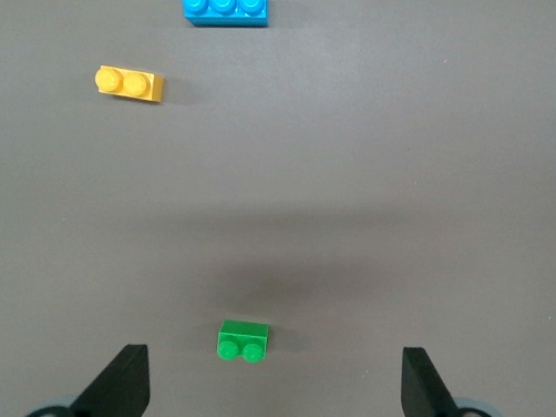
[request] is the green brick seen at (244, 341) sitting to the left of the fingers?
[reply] yes
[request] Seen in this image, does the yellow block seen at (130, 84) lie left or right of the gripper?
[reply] left
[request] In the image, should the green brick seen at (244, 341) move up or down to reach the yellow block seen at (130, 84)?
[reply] up
